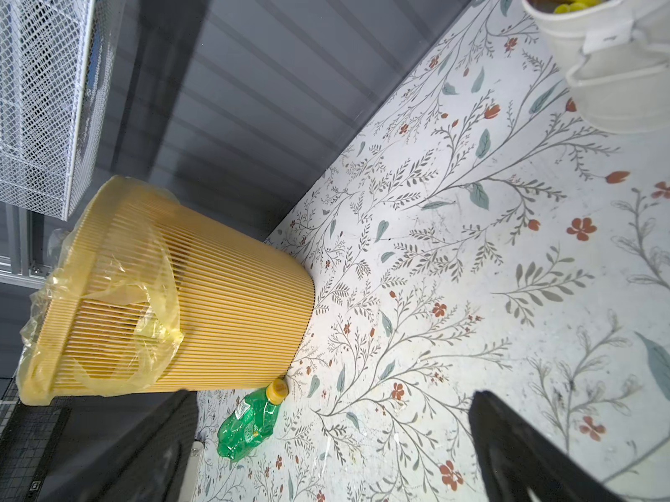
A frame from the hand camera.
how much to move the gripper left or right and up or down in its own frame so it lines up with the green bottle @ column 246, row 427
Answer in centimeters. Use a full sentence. To center the green bottle @ column 246, row 427 on the tool axis, the gripper moves 13.5cm to the left and 35.4cm down.
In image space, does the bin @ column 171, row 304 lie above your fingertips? Yes.
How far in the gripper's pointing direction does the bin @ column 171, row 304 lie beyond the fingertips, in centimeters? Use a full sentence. For the fingertips to be even with the bin @ column 171, row 304, the arm must advance 19.7cm.
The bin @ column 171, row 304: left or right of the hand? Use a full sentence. For alignment with the bin @ column 171, row 304, the direction of travel is left.
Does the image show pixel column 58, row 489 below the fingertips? Yes.
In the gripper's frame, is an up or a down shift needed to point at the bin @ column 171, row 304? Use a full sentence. To aim directly at the bin @ column 171, row 304, the end effector must shift, in its own frame, down.
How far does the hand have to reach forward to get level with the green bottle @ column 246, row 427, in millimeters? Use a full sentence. Only counting the approach direction, the green bottle @ column 246, row 427 is forward of the fingertip plane by 215mm.
